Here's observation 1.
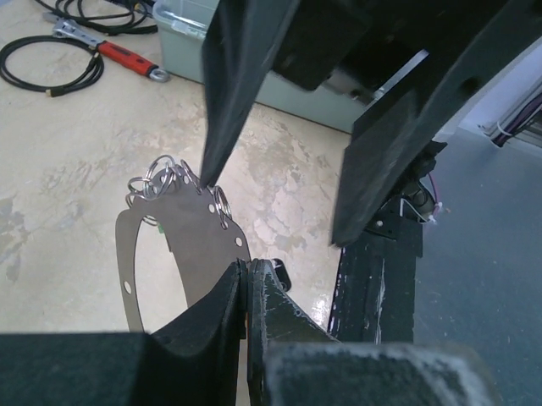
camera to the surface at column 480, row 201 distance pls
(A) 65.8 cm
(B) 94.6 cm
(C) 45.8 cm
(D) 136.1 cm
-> (A) 65.8 cm
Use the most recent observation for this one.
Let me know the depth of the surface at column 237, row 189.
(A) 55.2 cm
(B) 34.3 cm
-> (A) 55.2 cm
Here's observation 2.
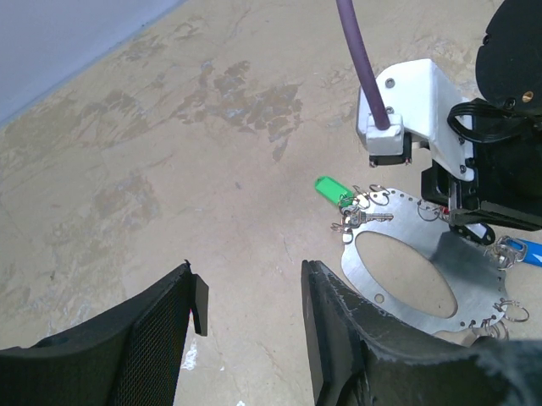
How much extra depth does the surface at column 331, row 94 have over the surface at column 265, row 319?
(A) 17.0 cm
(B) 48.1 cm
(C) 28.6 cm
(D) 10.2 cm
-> (D) 10.2 cm
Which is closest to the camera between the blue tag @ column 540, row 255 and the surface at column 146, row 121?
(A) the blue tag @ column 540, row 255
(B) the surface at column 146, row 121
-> (A) the blue tag @ column 540, row 255
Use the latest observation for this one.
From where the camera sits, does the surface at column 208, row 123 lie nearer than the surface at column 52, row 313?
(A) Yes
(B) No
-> (B) No
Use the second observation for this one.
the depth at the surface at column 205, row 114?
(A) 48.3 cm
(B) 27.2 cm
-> (A) 48.3 cm
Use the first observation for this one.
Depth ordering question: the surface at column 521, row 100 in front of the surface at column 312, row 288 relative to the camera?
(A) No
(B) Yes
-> (A) No
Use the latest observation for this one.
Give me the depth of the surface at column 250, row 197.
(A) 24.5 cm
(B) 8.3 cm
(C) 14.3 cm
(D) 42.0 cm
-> (D) 42.0 cm
